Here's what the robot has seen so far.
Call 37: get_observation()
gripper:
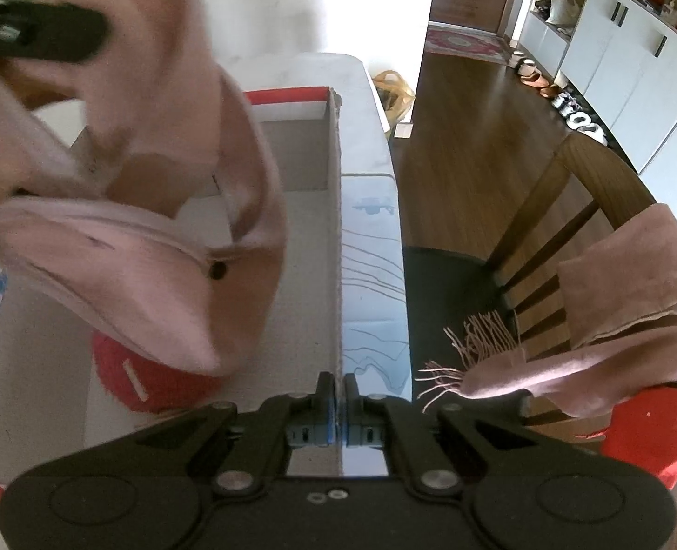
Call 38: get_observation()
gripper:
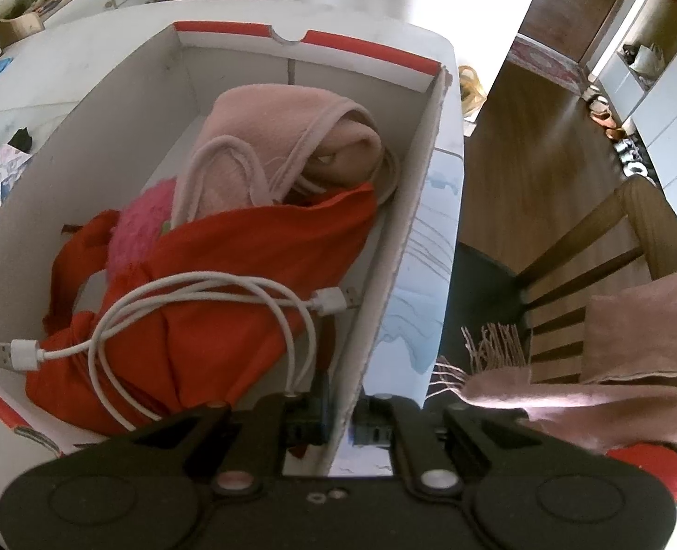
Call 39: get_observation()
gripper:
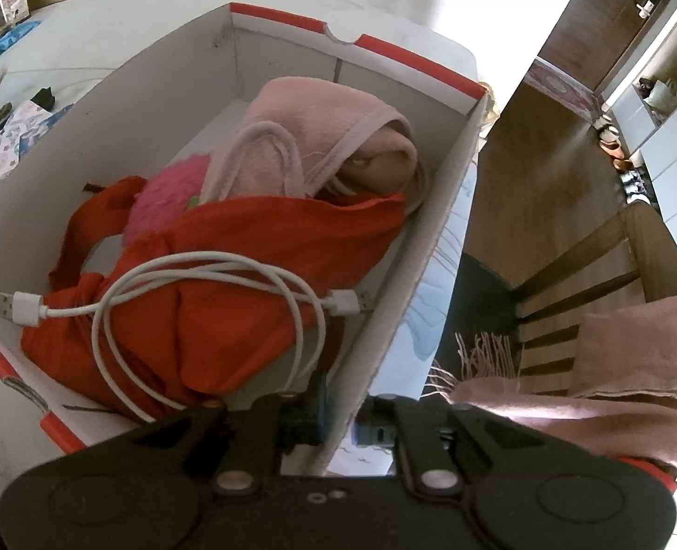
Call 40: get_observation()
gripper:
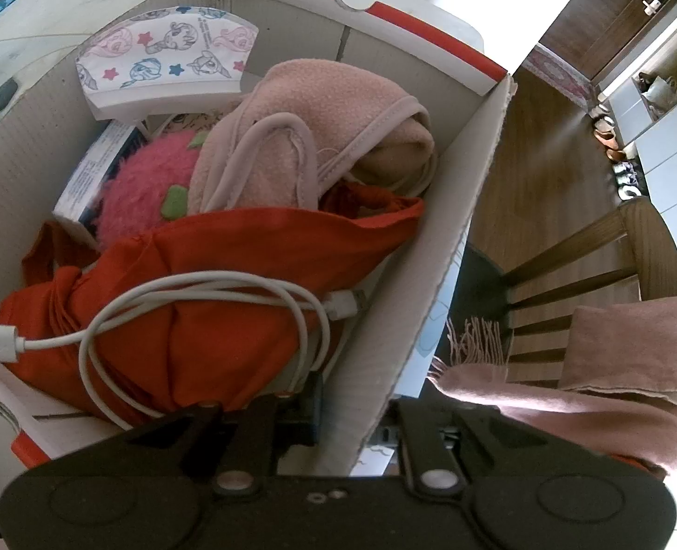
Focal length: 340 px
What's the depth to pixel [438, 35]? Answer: 19.0cm.
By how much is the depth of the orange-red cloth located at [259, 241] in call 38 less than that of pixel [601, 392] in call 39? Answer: 18.1cm.
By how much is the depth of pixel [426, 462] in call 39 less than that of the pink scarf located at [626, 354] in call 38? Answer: 25.4cm.
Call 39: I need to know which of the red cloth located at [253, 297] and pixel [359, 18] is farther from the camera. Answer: Pixel [359, 18].
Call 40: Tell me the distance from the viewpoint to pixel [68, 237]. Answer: 18.2cm.
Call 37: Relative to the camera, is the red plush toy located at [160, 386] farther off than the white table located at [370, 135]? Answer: No.
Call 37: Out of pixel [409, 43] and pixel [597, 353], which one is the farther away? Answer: Pixel [409, 43].
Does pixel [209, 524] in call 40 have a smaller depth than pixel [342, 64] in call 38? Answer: Yes.
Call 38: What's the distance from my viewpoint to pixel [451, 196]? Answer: 28.5cm.
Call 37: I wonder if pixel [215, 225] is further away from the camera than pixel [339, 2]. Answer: No.
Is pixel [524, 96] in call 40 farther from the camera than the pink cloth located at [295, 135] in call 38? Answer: Yes.
